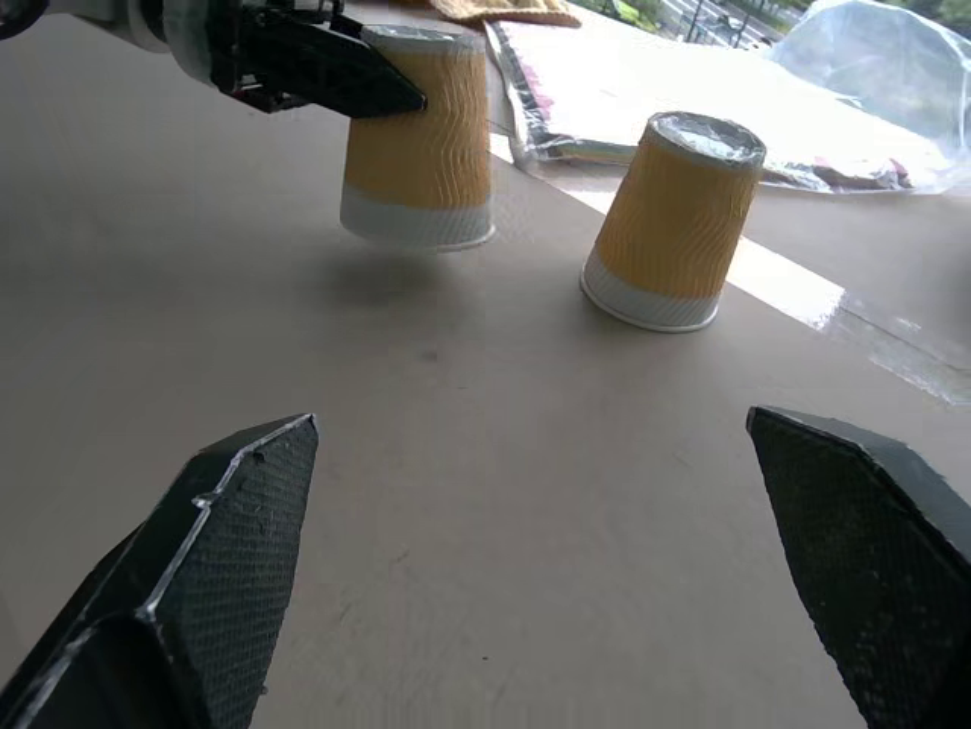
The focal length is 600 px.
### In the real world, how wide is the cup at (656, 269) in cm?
5.7 centimeters

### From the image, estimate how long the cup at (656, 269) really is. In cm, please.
9.8 centimeters

